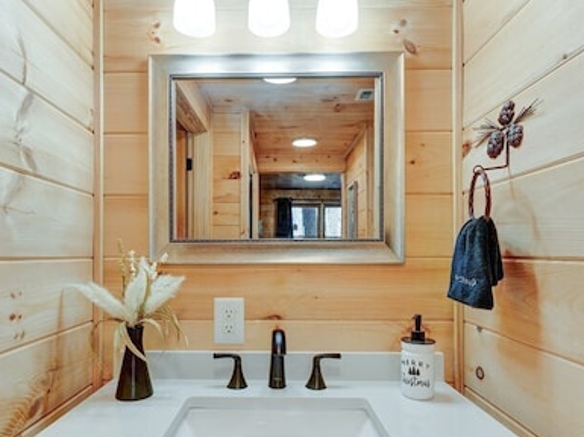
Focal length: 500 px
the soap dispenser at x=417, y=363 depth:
110.1 cm.
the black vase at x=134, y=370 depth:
110.3 cm.
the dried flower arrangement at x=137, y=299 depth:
109.3 cm.
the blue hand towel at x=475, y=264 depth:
100.0 cm.
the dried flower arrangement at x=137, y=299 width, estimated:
22.9 cm.
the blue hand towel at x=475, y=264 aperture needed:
9.8 cm.
